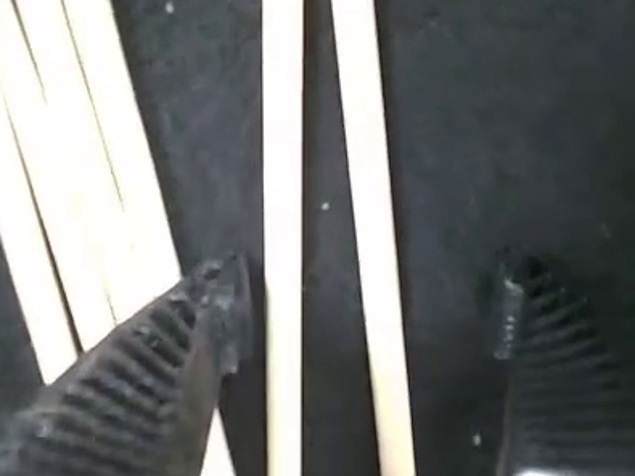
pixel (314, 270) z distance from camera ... 4.7 inches
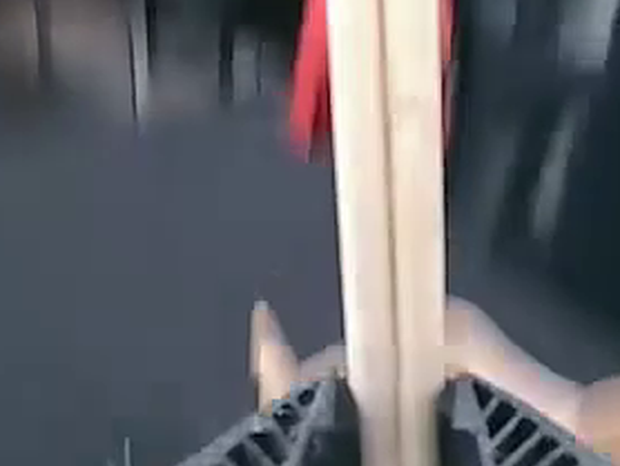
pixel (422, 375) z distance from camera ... 4.9 inches
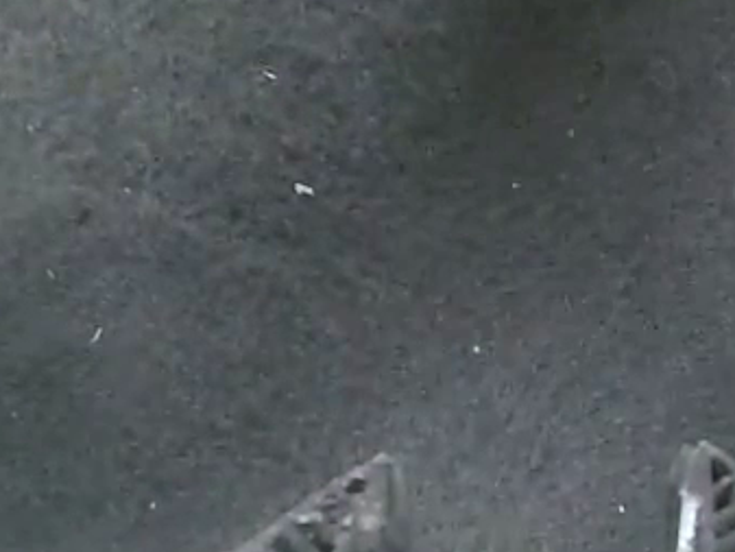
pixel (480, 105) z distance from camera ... 7.4 inches
